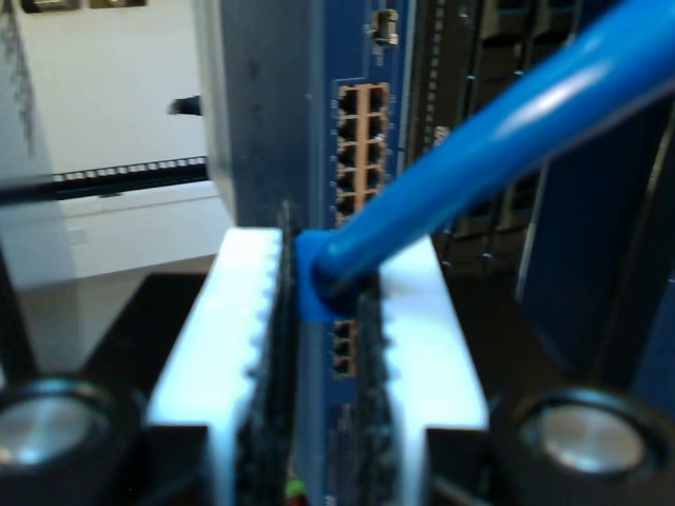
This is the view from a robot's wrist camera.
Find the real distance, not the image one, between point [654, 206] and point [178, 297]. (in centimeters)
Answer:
roughly 42.9 centimeters
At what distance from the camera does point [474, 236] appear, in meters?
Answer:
0.375 meters, roughly.
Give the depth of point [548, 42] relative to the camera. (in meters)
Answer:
0.330 meters.
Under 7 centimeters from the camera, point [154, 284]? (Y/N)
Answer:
N
